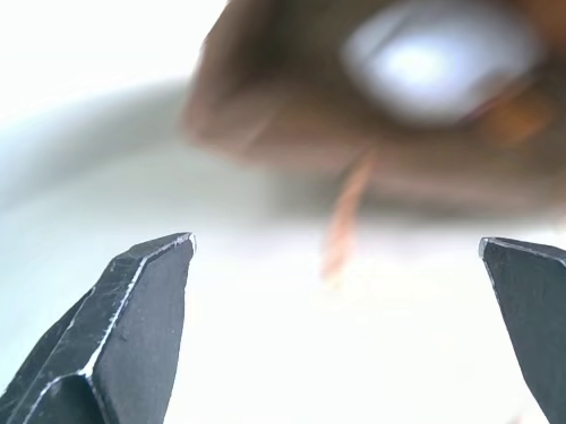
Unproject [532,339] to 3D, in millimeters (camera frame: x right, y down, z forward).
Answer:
(47, 24, 82)

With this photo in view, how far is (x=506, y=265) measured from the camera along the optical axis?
92 mm

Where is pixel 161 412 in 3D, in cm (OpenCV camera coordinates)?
(-2.0, 3.4, 7.7)

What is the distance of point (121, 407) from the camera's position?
0.211 feet

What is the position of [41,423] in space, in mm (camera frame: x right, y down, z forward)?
(-29, 25, 55)

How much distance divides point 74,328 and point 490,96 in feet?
0.538

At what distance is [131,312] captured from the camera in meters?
0.069

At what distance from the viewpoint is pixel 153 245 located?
0.296 feet

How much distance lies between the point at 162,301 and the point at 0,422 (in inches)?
1.20

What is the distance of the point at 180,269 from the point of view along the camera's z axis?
9.5 centimetres

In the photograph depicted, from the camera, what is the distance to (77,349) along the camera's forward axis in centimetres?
6.1

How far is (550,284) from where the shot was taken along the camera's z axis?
0.076 meters

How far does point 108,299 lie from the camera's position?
0.227 feet

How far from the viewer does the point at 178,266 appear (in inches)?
3.66
